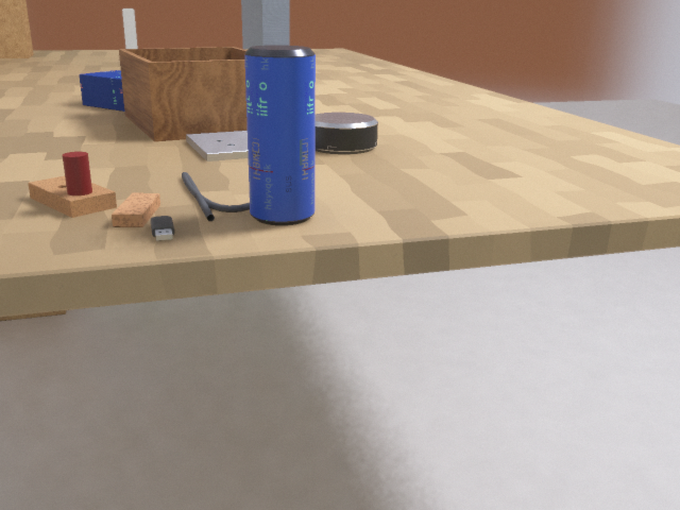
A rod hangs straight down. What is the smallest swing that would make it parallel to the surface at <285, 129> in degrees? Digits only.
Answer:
0
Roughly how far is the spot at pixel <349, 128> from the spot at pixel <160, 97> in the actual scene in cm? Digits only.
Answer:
23.2
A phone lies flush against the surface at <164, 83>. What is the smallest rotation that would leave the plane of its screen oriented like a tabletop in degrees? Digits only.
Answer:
90
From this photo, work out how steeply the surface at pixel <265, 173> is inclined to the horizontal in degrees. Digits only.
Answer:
90
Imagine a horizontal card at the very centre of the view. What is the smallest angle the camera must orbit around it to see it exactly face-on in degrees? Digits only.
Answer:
69
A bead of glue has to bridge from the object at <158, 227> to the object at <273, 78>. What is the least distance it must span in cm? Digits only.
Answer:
6.2
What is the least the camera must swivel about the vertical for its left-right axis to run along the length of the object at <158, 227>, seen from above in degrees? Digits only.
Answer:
73
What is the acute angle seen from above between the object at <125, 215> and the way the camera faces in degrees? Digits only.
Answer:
1
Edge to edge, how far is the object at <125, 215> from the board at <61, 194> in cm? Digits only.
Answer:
1.2
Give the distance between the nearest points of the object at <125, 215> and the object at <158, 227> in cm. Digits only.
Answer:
0.5
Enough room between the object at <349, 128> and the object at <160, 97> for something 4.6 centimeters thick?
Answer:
yes
